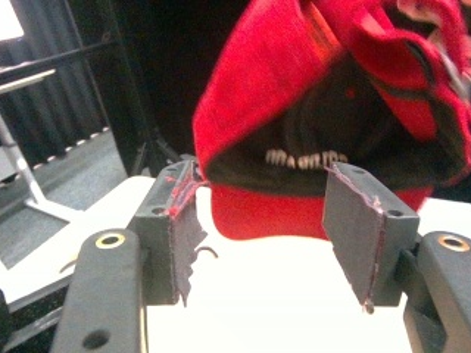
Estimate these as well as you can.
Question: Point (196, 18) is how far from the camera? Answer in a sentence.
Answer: From the viewpoint of this photo, point (196, 18) is 135.4 centimetres away.

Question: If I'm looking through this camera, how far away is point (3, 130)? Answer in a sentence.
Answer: Measured from the camera, point (3, 130) is 152.7 centimetres away.

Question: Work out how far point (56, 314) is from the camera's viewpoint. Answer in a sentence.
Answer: The camera sees point (56, 314) at a depth of 6.2 centimetres.

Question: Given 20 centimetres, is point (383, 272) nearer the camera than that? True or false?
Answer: true

